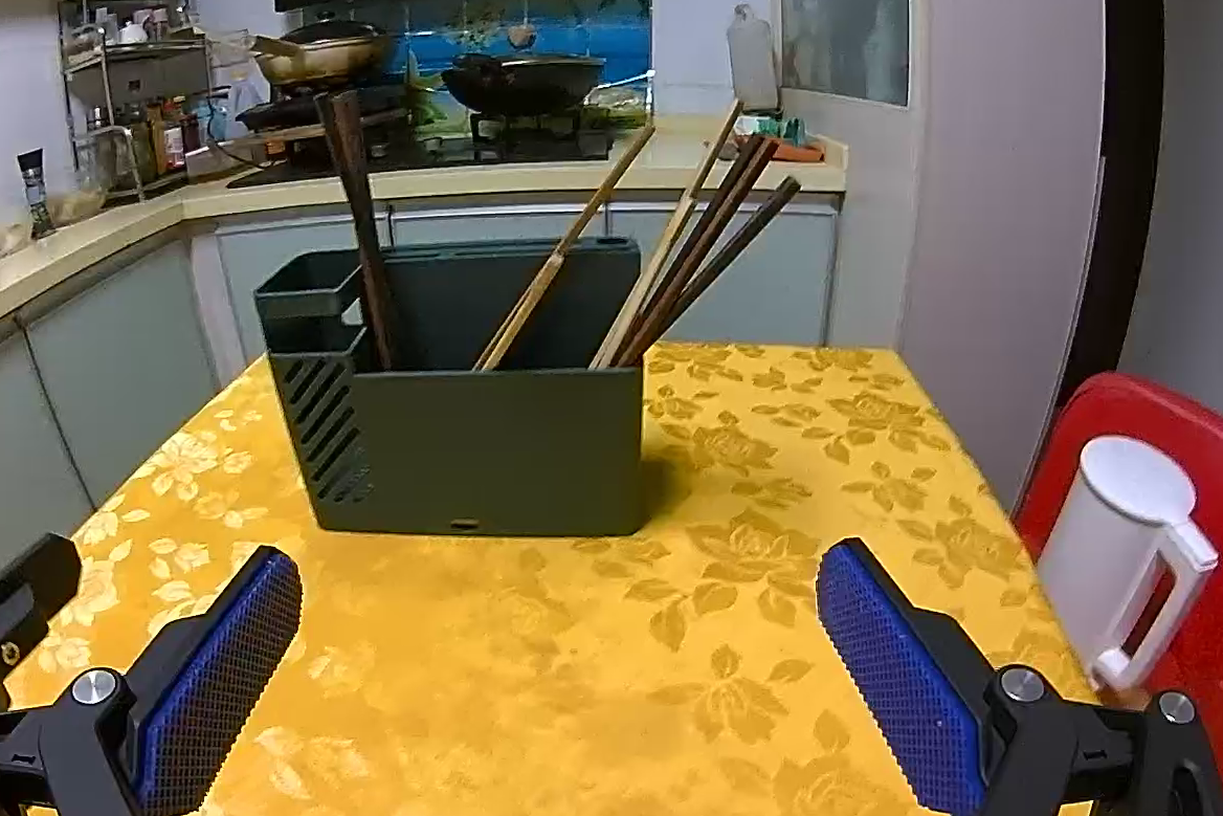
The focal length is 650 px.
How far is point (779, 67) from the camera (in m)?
1.312
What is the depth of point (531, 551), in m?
0.375
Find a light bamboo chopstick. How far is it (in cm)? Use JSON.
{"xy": [514, 322], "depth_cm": 31.3}
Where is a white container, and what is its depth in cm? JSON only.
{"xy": [748, 38], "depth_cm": 125.4}
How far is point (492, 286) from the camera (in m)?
0.357
